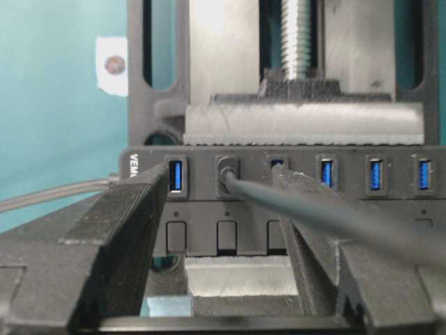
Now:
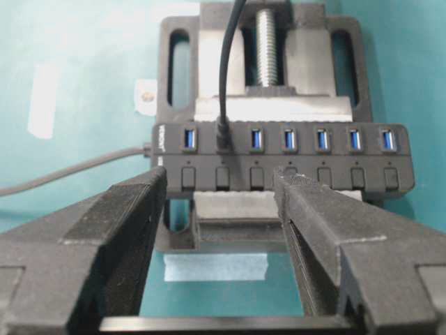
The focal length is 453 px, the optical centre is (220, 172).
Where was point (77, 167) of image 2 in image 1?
[14, 204]
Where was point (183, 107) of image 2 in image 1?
[167, 89]
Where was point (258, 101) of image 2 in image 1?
[283, 110]
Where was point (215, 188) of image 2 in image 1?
[216, 253]
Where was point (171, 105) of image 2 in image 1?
[149, 83]
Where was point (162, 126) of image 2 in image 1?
[135, 156]
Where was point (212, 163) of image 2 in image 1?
[212, 215]
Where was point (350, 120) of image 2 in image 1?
[421, 142]
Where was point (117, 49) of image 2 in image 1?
out of view
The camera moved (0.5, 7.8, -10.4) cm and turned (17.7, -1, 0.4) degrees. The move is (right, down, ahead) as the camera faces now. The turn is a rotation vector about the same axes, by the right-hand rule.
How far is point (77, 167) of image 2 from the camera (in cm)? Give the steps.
Same point in image 1: (14, 204)
Lens distortion: small
Corrected for the turn = (14, 204) rotated by (-17.7, 1, -0.4) degrees = (9, 353)
Disparity in y = 353 - 167 = 186 px
Pixels from centre = 353 - 172 = 181 px
Depth = (focal length * move down - pixels from centre * move ahead) / disparity = (453 * 7.8 - 181 * (-10.4)) / 186 = (3533.4 - (-1882.4)) / 186 = 5415.8 / 186 = 29.1 cm
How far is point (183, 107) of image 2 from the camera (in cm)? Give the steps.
Same point in image 1: (167, 89)
Lens distortion: small
Corrected for the turn = (167, 89) rotated by (-17.7, 1, -0.4) degrees = (175, 231)
Disparity in y = 231 - 107 = 124 px
Pixels from centre = 231 - 172 = 59 px
Depth = (focal length * move down - pixels from centre * move ahead) / disparity = (453 * 7.8 - 59 * (-10.4)) / 124 = (3533.4 - (-613.6)) / 124 = 4147 / 124 = 33.4 cm
